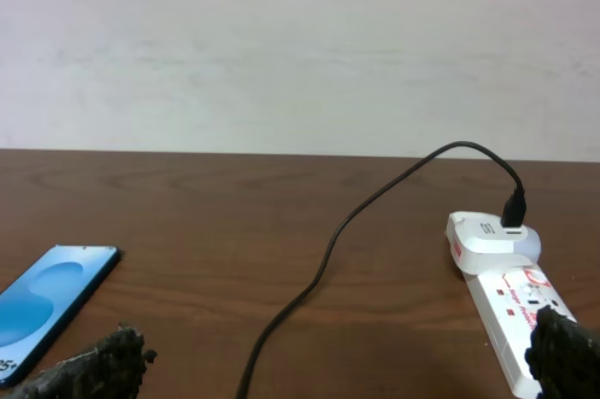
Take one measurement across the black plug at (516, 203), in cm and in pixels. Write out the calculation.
Actual size ≈ 3.5 cm
Edge pixels: (509, 227), (521, 188)
Apparent size = √((521 − 509)² + (227 − 188)²) = 41 px
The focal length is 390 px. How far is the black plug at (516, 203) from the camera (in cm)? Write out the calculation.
Depth = focal length × actual size ÷ apparent size = 390 × 3.5 ÷ 41 = 33.3 cm
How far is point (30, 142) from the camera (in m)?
0.64
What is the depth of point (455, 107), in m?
0.56
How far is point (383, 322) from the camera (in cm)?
32.0
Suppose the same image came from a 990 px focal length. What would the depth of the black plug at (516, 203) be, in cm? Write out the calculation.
Depth = focal length × actual size ÷ apparent size = 990 × 3.5 ÷ 41 = 84.5 cm
